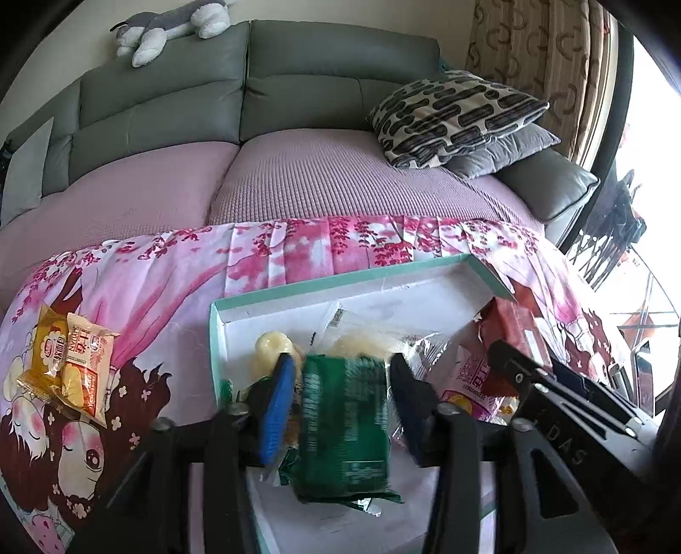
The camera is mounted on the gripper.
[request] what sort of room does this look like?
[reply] a living room
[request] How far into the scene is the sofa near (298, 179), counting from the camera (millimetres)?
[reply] Looks like 439 mm.
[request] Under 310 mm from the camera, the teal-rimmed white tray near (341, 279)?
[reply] Yes.
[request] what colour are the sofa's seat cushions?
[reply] dusty pink
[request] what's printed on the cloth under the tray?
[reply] it has cartoon girls with long brown hair and pink blossoms on it.
